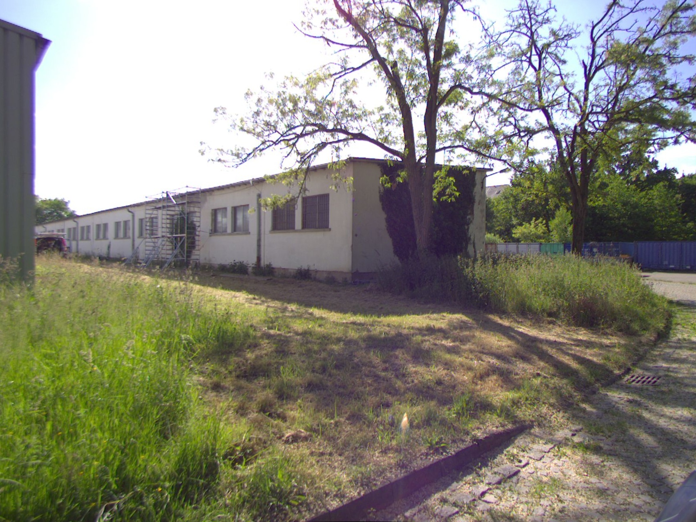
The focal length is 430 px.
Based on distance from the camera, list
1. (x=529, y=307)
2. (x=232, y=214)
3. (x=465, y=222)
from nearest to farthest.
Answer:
(x=529, y=307) < (x=465, y=222) < (x=232, y=214)

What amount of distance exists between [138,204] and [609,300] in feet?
102

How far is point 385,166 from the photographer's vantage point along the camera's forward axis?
16931 millimetres

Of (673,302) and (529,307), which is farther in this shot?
(673,302)

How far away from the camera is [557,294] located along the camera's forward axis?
32.6 feet

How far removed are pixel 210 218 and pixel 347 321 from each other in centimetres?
1824

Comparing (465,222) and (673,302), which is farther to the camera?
(465,222)

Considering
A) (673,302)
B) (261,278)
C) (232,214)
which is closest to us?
(673,302)

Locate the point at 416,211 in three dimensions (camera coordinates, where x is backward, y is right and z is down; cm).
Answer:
(-1463, 234, -164)

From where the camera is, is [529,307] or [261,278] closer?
[529,307]

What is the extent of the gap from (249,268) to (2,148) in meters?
14.9

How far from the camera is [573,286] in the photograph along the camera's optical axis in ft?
31.7

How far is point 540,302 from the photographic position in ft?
32.2

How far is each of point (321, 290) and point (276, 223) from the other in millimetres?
6287

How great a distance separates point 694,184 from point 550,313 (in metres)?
86.4

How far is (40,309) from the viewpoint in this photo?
4559mm

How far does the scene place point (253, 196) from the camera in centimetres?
2080

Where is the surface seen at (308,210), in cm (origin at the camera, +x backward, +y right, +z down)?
(-1776, -160, -200)

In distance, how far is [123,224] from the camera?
35709mm

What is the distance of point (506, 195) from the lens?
65.7 metres

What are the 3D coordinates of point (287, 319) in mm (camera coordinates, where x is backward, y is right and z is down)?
(-8400, -1157, 1080)

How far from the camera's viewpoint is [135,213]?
33198 mm

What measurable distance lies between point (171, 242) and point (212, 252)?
4.21 m
